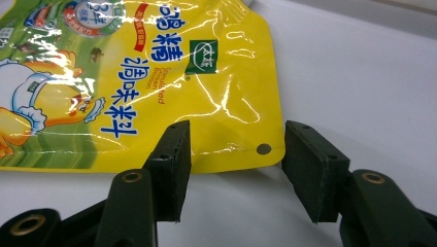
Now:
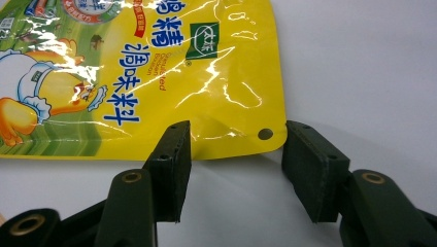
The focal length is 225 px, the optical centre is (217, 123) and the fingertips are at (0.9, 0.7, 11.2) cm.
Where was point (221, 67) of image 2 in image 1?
[220, 83]
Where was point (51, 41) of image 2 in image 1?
[50, 52]
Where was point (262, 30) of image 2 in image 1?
[259, 49]
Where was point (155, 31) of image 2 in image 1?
[154, 46]
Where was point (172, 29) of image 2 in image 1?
[172, 44]
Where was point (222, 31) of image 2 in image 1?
[220, 48]
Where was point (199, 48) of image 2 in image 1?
[198, 64]
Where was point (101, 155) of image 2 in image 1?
[96, 168]
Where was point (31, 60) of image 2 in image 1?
[28, 70]
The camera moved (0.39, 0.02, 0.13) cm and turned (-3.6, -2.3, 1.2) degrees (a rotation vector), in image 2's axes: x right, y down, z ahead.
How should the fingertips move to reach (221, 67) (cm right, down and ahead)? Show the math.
Same point in image 1: (220, 83)
Lens distortion: small
Without the rotation = (220, 83) rotated by (3.6, 2.3, -1.2) degrees = (228, 68)
Parallax in x = 228 - 221 = 7 px, too small to triangulate
Depth by eye ≈ 12.7 cm
Right of the camera = (x - centre x) × depth / focal length = (221 - 217) × 12.7 / 225 = 0.2 cm
Down from the camera = (y - centre y) × depth / focal length = (67 - 123) × 12.7 / 225 = -3.2 cm
From the fingertips = (right, down, depth) - fingertips = (0.2, -3.2, 12.7) - (0.9, 0.7, 11.2) = (-0.7, -3.9, 1.5) cm
Between the fingers? no
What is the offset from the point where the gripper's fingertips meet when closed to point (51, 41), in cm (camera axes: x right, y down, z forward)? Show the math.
Same point in image 1: (50, 52)
Lens distortion: small
Without the rotation = (50, 52) rotated by (3.6, 2.3, -1.2) degrees = (59, 42)
Parallax in x = 59 - 51 = 8 px, too small to triangulate
Depth by eye ≈ 14.4 cm
Right of the camera ≈ -10.8 cm
Down from the camera ≈ -5.3 cm
From the fingertips = (right, down, depth) - fingertips = (-10.8, -5.3, 14.4) - (0.9, 0.7, 11.2) = (-11.7, -6.0, 3.2) cm
Between the fingers? no
